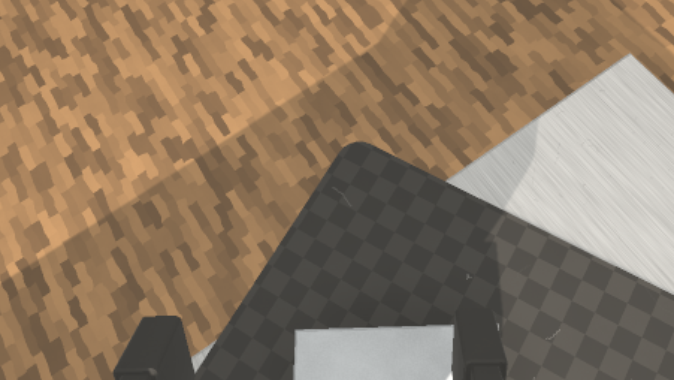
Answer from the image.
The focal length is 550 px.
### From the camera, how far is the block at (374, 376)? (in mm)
242 millimeters

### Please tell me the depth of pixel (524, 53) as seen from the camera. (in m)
1.233 meters

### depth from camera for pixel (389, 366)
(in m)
0.242 meters

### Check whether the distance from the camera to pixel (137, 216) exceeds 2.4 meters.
No

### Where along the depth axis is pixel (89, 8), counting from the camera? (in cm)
149.6 centimeters

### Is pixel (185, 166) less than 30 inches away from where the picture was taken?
No

